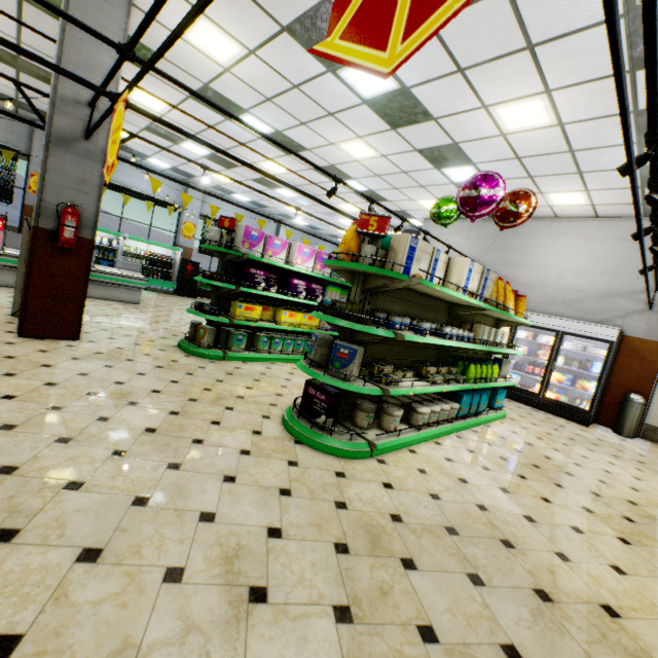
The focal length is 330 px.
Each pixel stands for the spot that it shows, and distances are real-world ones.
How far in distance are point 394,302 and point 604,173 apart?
561 cm

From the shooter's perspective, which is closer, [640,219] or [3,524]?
[3,524]

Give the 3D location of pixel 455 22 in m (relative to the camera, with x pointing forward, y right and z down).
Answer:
(3.87, 1.49, -3.61)

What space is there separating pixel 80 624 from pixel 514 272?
10.8 m

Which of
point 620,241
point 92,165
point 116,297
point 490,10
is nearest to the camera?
point 490,10

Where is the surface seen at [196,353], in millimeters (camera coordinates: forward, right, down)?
(5711, -2293, 419)

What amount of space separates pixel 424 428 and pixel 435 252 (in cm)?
222

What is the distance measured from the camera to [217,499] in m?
2.30

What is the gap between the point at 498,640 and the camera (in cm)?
173

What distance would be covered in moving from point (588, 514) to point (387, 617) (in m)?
2.86

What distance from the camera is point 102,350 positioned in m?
4.91

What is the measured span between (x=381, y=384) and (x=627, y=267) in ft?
26.6

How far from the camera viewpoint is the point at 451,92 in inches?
199

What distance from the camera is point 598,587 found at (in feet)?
7.57

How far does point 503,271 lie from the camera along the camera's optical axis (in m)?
9.80

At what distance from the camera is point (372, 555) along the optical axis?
2.11 metres

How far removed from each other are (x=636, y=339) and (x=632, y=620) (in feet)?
25.5

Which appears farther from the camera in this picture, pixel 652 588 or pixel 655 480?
pixel 655 480

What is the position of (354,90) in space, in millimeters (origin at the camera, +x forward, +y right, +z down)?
(5570, 426, -4030)

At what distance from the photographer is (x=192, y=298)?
1500 centimetres

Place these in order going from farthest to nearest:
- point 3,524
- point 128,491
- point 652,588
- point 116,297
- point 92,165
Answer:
1. point 116,297
2. point 92,165
3. point 652,588
4. point 128,491
5. point 3,524

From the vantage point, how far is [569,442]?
5801 millimetres

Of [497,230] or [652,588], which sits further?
[497,230]
